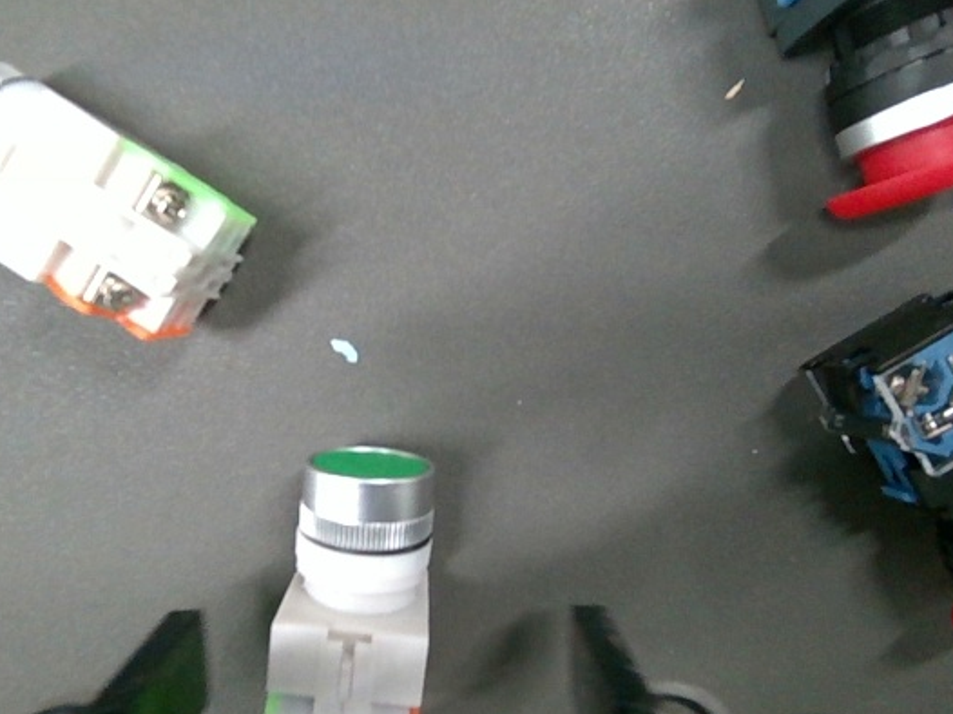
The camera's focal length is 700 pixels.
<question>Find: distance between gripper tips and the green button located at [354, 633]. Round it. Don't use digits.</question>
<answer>Three centimetres</answer>
